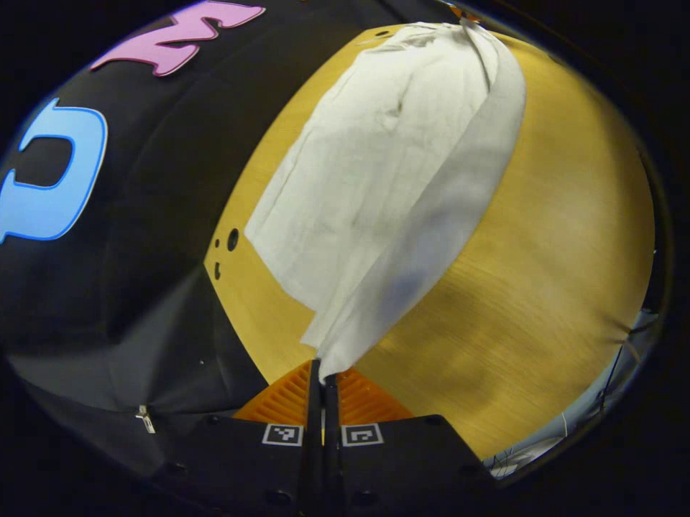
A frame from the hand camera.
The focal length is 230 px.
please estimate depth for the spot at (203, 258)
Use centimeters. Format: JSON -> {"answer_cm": 58.1}
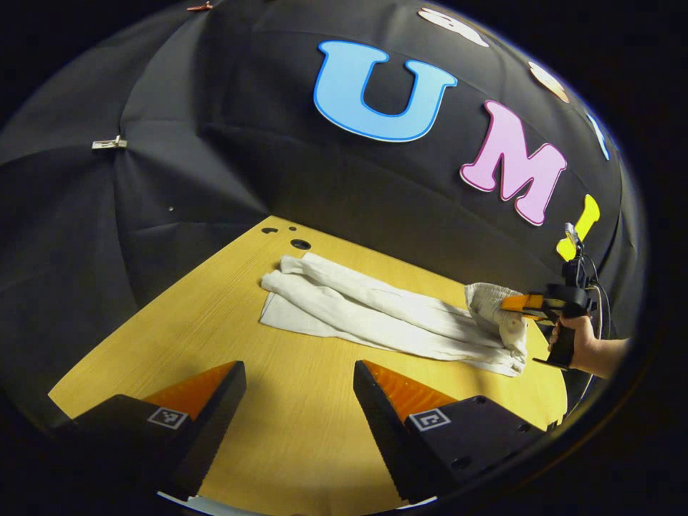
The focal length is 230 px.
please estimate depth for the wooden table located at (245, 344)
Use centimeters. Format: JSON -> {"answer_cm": 25.6}
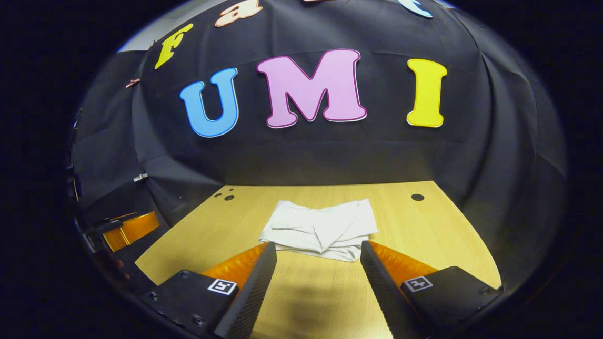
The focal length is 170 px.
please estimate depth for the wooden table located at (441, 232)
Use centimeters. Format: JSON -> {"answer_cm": 33.9}
